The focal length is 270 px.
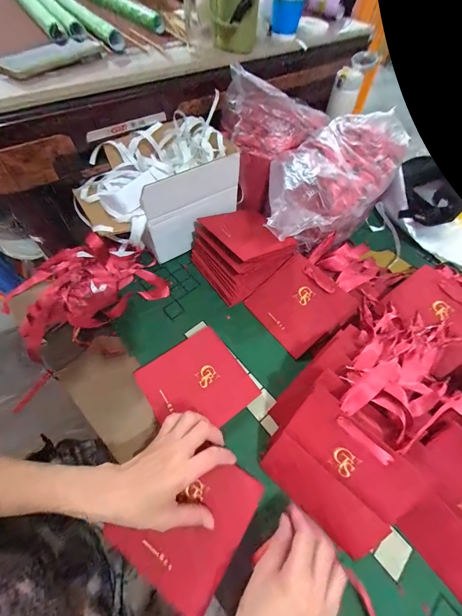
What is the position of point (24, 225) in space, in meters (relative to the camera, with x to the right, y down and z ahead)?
(-0.606, -0.249, 0.799)

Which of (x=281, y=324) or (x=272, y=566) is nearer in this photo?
(x=272, y=566)

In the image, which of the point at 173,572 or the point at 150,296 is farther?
the point at 150,296

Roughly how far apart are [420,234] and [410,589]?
0.583 metres

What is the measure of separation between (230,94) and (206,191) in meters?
0.182

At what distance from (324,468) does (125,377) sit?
30.2cm

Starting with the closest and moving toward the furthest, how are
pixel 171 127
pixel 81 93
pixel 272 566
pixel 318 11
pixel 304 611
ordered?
pixel 304 611 < pixel 272 566 < pixel 81 93 < pixel 171 127 < pixel 318 11

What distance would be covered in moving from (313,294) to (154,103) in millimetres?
447

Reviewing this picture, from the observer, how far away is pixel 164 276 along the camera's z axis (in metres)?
0.521

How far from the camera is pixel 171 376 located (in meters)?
0.425

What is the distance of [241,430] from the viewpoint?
0.402 m

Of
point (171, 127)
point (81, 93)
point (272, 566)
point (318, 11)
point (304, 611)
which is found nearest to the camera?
point (304, 611)

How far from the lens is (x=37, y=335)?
1.527 ft

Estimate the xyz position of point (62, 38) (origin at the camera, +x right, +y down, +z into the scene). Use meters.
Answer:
(-0.280, -0.451, 0.426)

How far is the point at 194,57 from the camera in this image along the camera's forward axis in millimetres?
484

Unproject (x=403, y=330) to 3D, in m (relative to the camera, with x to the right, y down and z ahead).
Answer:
(0.273, 0.034, 0.424)

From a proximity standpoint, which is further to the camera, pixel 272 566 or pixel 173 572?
pixel 173 572

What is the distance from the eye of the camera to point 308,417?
0.344 metres

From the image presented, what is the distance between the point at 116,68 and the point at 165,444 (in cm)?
57.9

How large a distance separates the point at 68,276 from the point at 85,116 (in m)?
0.270

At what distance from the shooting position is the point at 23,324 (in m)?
0.475

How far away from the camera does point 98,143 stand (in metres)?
0.446

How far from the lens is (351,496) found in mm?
319
